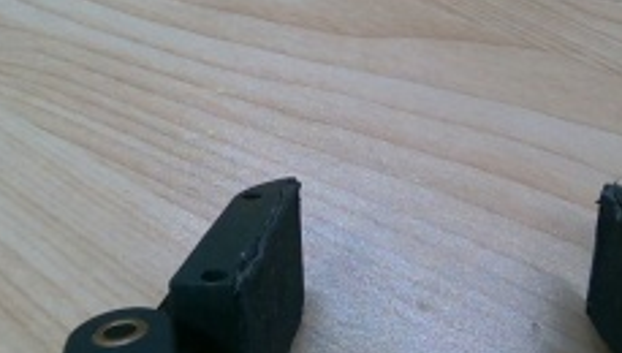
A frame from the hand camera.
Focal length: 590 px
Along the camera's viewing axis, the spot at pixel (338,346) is 10 cm out.
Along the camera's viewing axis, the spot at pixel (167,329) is 7 cm out.
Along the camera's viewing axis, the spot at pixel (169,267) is 11 cm out.
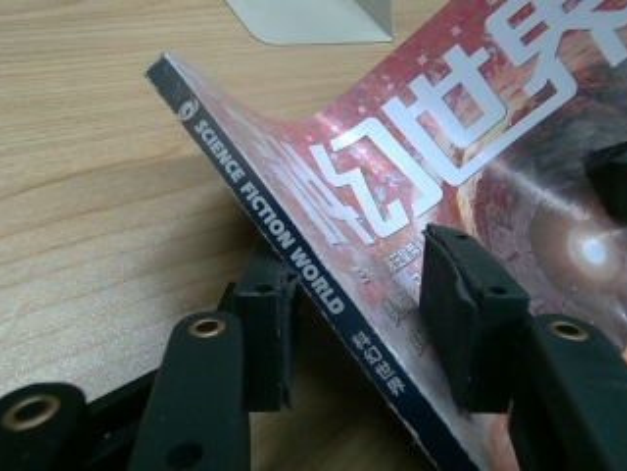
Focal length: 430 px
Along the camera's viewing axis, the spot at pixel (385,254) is 12 cm out.
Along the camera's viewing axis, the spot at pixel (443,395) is 8 cm out.
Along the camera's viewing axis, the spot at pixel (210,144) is 8 cm out.
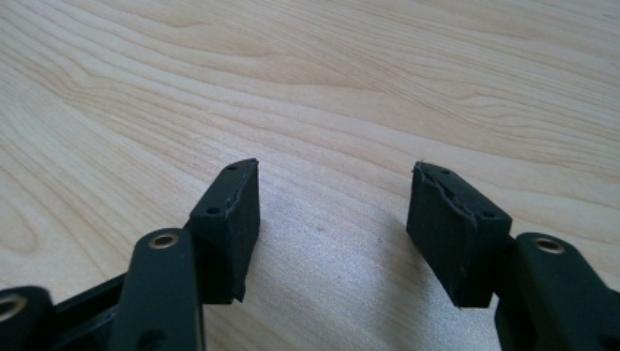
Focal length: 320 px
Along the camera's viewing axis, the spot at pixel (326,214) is 11 cm out.
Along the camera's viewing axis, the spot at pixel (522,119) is 14 cm out.
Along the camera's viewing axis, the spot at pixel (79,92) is 14 cm out.
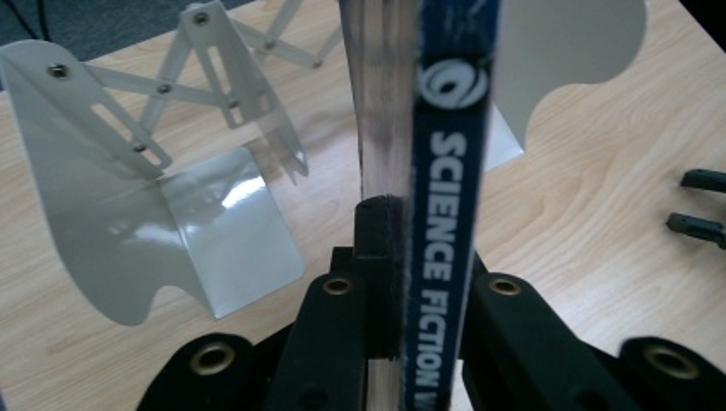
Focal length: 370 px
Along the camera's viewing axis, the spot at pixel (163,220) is 31 cm out.
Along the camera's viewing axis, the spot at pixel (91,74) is 21 cm out.
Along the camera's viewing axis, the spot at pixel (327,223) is 34 cm out.
